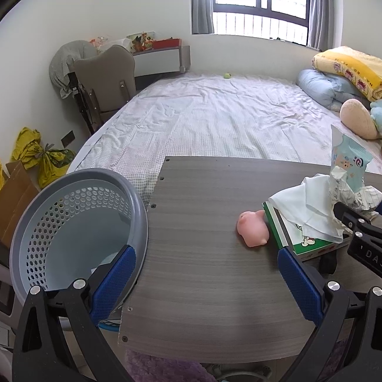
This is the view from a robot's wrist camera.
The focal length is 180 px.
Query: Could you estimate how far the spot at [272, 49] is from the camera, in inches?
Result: Close to 44.6 in.
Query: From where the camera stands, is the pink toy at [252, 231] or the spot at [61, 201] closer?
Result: The nearer one is the pink toy at [252, 231].
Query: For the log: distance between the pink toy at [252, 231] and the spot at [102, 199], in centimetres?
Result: 28.2 cm or so.
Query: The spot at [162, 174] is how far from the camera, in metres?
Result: That's 0.304 m.
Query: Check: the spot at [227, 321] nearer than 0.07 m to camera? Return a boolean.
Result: false
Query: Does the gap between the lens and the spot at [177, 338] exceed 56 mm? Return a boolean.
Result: true
